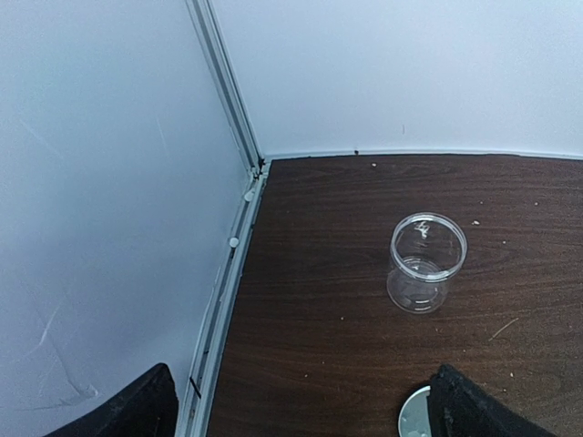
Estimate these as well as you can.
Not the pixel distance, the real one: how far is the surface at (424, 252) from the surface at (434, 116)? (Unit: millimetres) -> 277 mm
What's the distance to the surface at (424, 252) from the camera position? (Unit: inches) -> 16.1 in
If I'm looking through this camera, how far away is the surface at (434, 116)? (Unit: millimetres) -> 516 mm
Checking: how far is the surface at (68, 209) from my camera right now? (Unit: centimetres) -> 21.8 cm
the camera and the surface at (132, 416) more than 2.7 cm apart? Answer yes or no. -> Yes
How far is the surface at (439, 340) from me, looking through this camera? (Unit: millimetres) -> 331 mm
